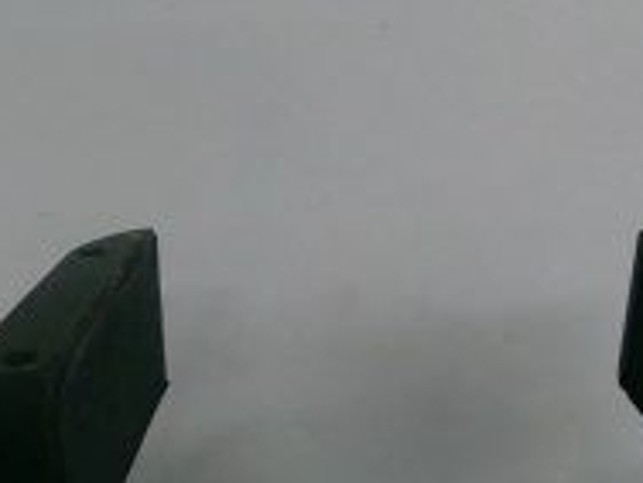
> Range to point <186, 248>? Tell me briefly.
I'd say 139 mm.
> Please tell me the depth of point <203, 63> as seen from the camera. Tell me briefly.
Around 170 mm.
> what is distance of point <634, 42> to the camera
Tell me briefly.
191 mm, roughly.
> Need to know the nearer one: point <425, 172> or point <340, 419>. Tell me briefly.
Point <340, 419> is nearer.
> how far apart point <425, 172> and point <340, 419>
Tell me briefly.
Just about 59 mm.
